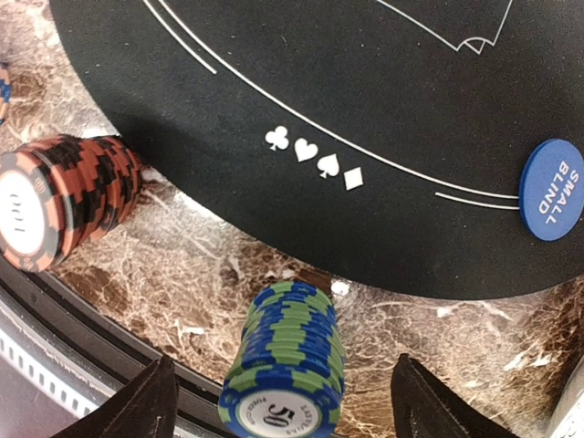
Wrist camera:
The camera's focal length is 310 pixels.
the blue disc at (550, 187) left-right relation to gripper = right
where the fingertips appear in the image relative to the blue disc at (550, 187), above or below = below
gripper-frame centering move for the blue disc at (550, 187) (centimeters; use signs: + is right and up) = 12, 5
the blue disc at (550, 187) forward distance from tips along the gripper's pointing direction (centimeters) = 4
